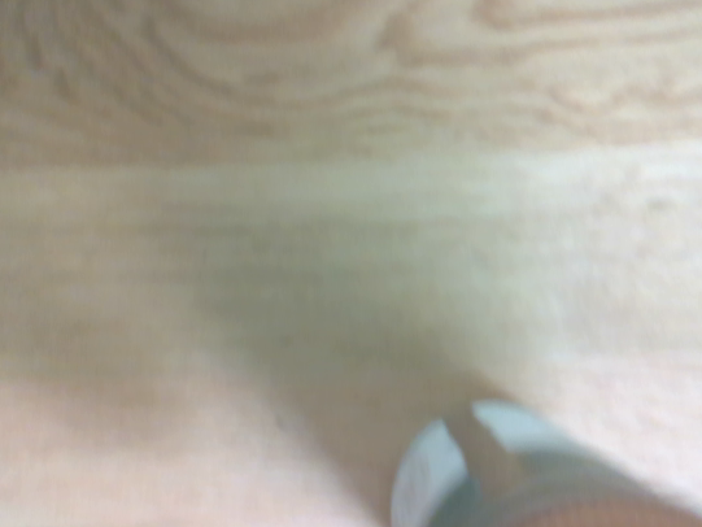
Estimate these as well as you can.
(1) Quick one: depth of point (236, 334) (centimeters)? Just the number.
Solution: 19.2
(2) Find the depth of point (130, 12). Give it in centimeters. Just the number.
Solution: 19.6
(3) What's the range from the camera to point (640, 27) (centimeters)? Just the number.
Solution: 19.4
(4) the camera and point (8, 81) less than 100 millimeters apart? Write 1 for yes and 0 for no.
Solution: 0
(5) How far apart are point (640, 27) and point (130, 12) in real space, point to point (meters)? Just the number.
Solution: 0.126
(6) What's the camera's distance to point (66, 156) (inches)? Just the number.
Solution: 7.7
